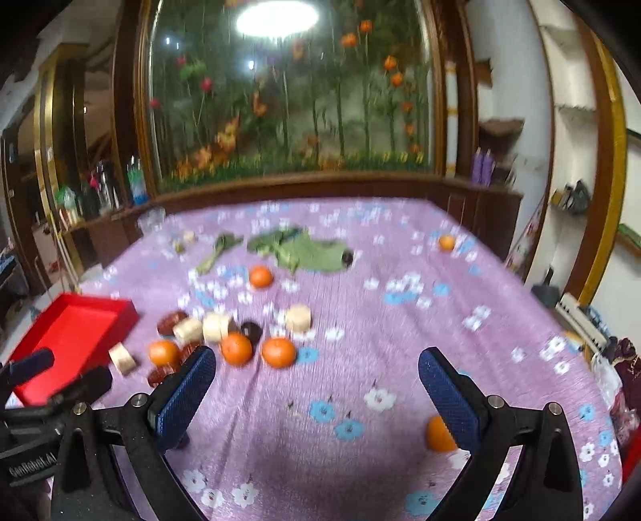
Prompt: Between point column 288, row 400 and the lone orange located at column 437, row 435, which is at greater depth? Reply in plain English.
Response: Point column 288, row 400 is the more distant one.

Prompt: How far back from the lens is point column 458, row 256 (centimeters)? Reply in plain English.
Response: Roughly 39.8 cm from the viewpoint.

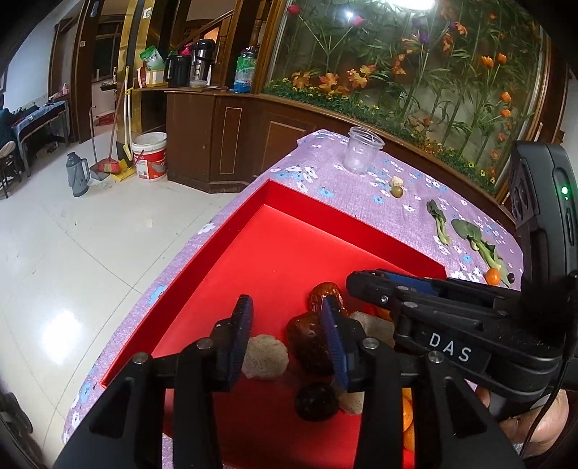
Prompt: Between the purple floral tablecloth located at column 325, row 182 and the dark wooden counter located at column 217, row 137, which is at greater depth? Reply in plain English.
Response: The dark wooden counter is the more distant one.

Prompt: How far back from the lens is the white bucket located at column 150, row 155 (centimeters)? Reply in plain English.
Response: Roughly 133.4 cm from the viewpoint.

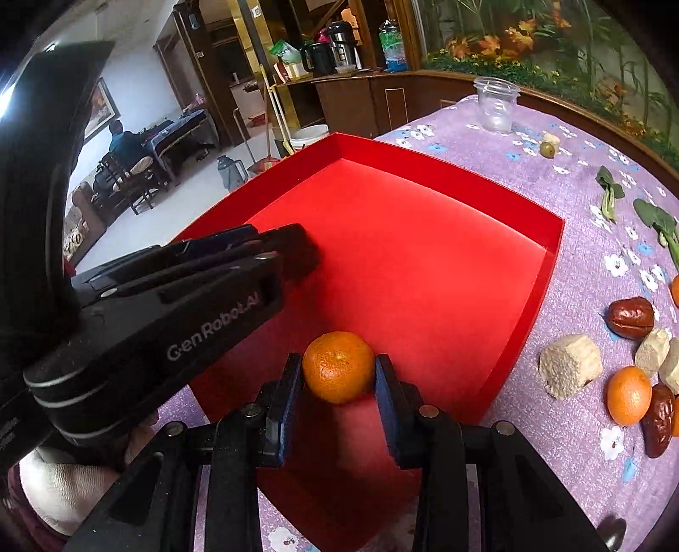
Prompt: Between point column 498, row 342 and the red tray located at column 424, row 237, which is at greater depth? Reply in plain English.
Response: The red tray located at column 424, row 237 is the more distant one.

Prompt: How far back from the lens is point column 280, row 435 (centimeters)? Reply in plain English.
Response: Roughly 7.0 cm from the viewpoint.

